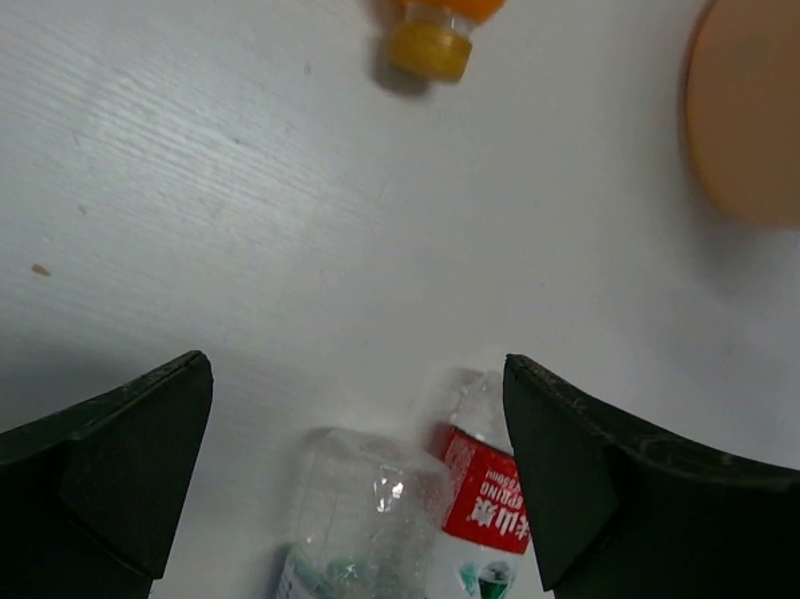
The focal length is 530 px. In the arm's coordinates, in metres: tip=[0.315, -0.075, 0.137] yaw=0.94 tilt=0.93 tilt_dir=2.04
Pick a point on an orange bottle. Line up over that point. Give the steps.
Orange bottle: at (430, 47)
Going straight down, the gripper lands at: (234, 321)
Gap right in the image: about 0.086 m
Gap up in the image: about 0.132 m
Image right, in the arm's axes = (cos(yaw), sin(yaw)) = (cos(0.94), sin(0.94)) = (0.590, 0.808)
Image up, in the arm's axes = (-sin(yaw), cos(yaw)) = (-0.808, 0.590)
Move = gap right * image right + gap up * image up = 0.086 * (0.590, 0.808) + 0.132 * (-0.808, 0.590) = (-0.056, 0.147) m
Target = tip + move = (0.315, -0.075) + (-0.056, 0.147) = (0.259, 0.072) m
Distance to move = sqrt((-0.056)^2 + 0.147^2) = 0.157 m
Already lined up (within 0.02 m)? 0.157 >= 0.02, so no
